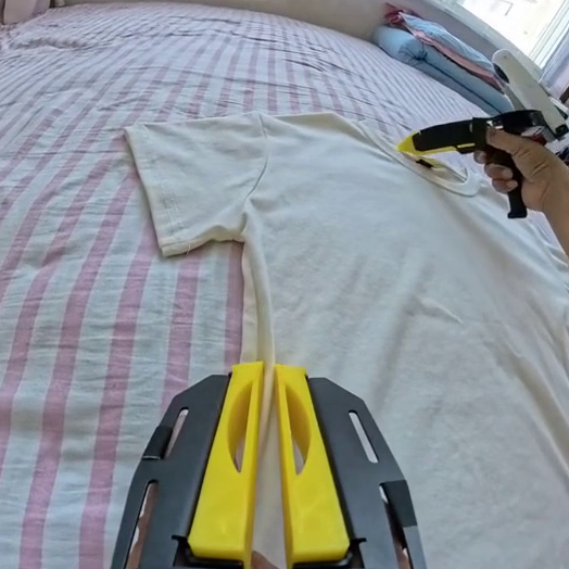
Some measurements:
How far apart are the point at x=278, y=124 and the point at x=124, y=185 in real space, point to point? No need to be exact. Don't use digits.
nineteen centimetres
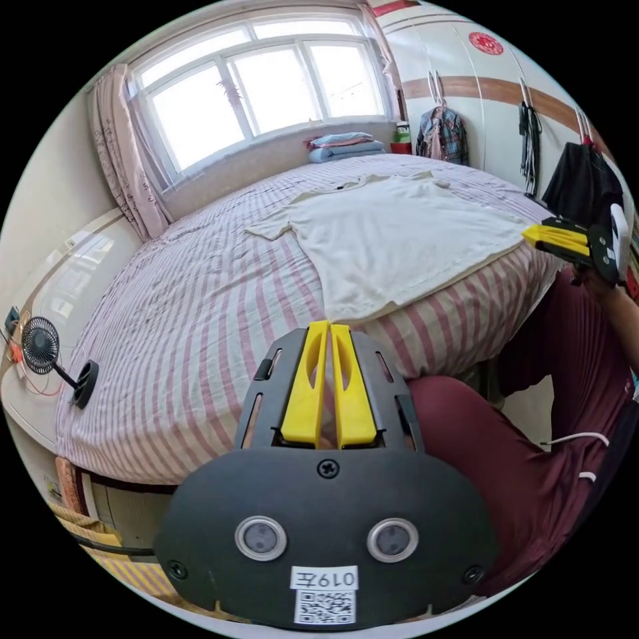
How far apart are the point at x=484, y=311 and the point at x=212, y=191 in real space, point to point? No need to be exact. Don't use digits.
two hundred nine centimetres
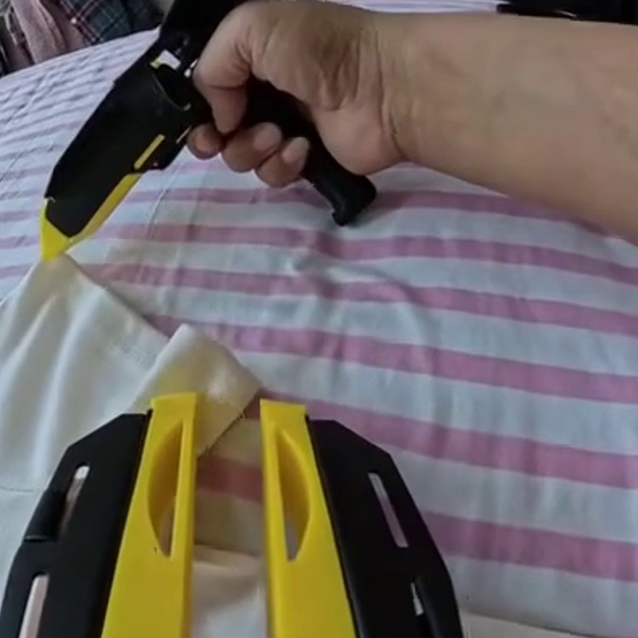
How far apart are the point at x=320, y=134 and the point at x=267, y=188 in real space, point to point? No need to be exact. Don't use digits.
seven centimetres
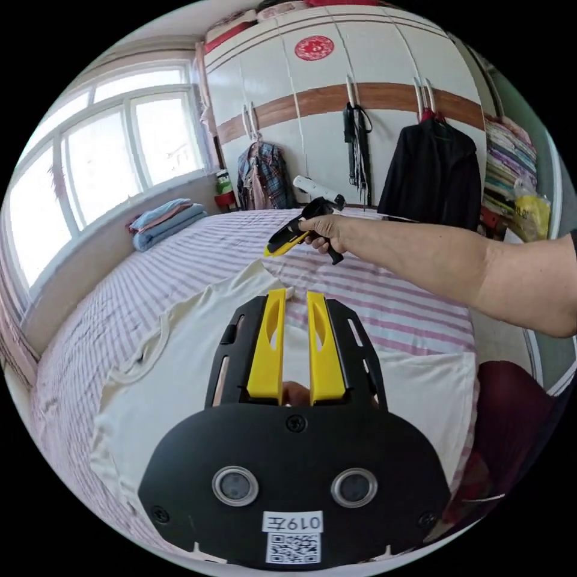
How far apart are the point at x=284, y=149 and the point at x=378, y=332 in real space, point to point? No need to be exact. Don't use digits.
one hundred forty-eight centimetres
